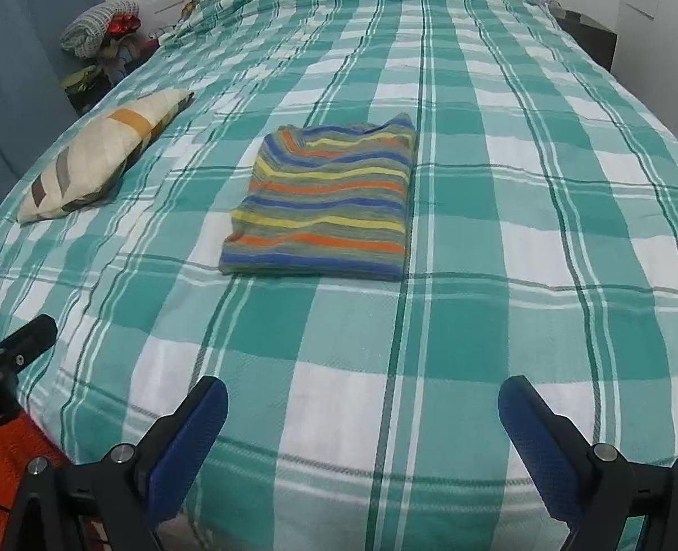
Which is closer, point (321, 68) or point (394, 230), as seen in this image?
point (394, 230)

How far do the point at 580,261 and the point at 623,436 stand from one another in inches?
6.87

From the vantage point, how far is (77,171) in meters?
0.478

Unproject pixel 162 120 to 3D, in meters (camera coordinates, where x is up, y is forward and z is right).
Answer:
(0.307, 0.575, -0.354)

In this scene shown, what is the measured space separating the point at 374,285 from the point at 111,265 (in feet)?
1.076

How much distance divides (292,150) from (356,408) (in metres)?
0.324

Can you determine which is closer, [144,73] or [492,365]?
[492,365]

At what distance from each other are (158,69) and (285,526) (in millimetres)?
1451

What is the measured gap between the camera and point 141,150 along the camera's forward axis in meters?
0.528

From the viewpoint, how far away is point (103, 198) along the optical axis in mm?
476

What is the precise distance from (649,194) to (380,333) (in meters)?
0.398

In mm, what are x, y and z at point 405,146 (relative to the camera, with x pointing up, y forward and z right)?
(159, 398, 80)

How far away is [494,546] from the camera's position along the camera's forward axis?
173mm

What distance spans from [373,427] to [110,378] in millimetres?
258

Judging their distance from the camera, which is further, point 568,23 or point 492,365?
point 568,23

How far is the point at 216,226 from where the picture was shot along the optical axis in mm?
379

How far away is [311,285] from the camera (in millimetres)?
315

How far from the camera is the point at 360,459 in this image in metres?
0.228

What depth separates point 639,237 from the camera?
0.923 feet

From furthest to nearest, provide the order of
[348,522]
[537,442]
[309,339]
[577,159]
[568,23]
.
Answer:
[568,23], [577,159], [309,339], [348,522], [537,442]

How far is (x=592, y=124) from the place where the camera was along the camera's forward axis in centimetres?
39.8

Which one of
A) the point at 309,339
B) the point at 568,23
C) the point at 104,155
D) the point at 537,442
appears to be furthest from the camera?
the point at 568,23

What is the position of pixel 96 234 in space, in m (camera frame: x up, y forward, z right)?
(0.062, 0.418, -0.360)
